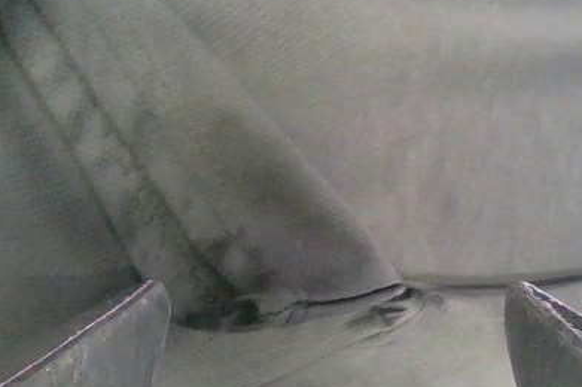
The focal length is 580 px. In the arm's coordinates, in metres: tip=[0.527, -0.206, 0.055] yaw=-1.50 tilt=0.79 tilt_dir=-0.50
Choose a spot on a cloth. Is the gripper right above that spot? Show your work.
Cloth: at (350, 84)
Going straight down, the gripper lands at: (280, 254)
Error right in the image ≈ 0.024 m
Error up in the image ≈ 0.051 m
Image right, in the arm's axes = (cos(yaw), sin(yaw)) = (cos(-1.50), sin(-1.50)) = (0.071, -0.997)
Image up, in the arm's axes = (-sin(yaw), cos(yaw)) = (0.997, 0.071)
Move = error right × image right + error up × image up = 0.024 × (0.071, -0.997) + 0.051 × (0.997, 0.071) = (0.053, -0.020) m
New position = tip + move = (0.527, -0.206) + (0.053, -0.020) = (0.580, -0.226) m
Length of the move = √(0.053² + (-0.020)²) = 0.057 m
Lined up (within 0.02 m)? 0.057 ≥ 0.02, so no
